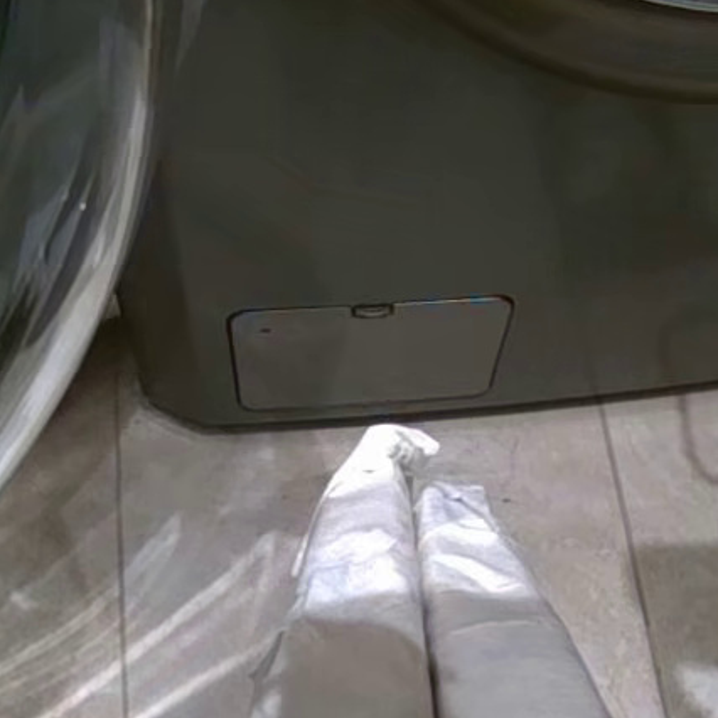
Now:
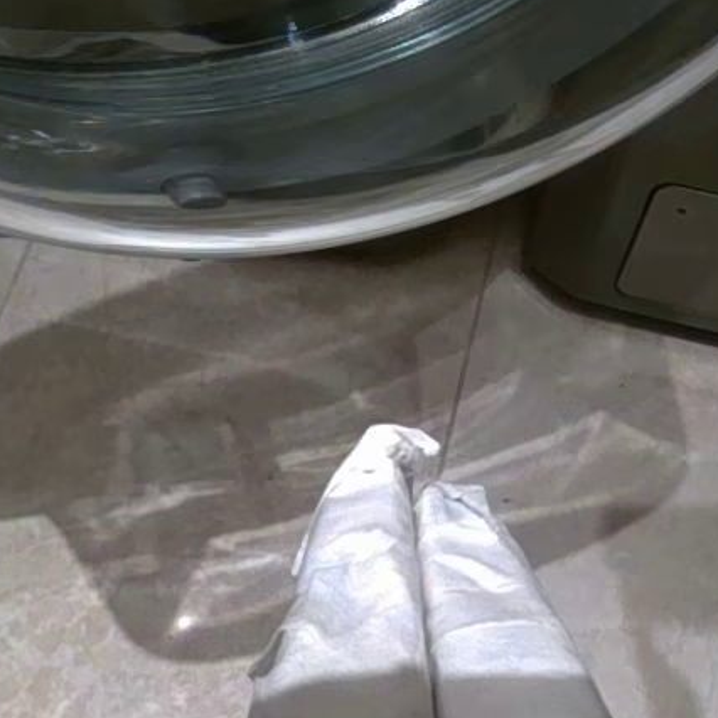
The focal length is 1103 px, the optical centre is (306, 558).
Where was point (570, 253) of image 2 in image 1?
[188, 382]
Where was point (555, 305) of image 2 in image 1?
[196, 433]
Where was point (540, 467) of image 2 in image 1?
[224, 612]
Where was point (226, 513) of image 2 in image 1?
out of view
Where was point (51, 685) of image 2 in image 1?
out of view
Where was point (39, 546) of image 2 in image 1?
out of view
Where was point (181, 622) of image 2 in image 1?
out of view
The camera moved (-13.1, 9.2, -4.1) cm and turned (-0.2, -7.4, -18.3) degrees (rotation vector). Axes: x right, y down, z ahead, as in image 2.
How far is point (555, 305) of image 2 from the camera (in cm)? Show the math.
Same point in image 1: (196, 433)
Lens distortion: small
Corrected for the turn = (196, 433) rotated by (0.2, 7.4, 18.3) degrees = (382, 424)
Shift in x = 382 − 555 = -173 px
Pixels from centre = 382 − 306 = 76 px
Depth = (focal length × move right − pixels from centre × move ahead) ÷ shift = (1103 × (-13.1) − 76 × (-4.1)) ÷ (-173) = (-14449.3 − (-311.6)) ÷ (-173) = -14137.7 ÷ (-173) = 81.7 cm
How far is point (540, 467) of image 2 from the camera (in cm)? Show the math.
Same point in image 1: (224, 612)
Lens distortion: small
Corrected for the turn = (224, 612) rotated by (0.2, 7.4, 18.3) degrees = (352, 602)
Shift in x = 352 − 540 = -188 px
Pixels from centre = 352 − 306 = 46 px
Depth = (focal length × move right − pixels from centre × move ahead) ÷ shift = (1103 × (-13.1) − 46 × (-4.1)) ÷ (-188) = (-14449.3 − (-188.6)) ÷ (-188) = -14260.7 ÷ (-188) = 75.9 cm
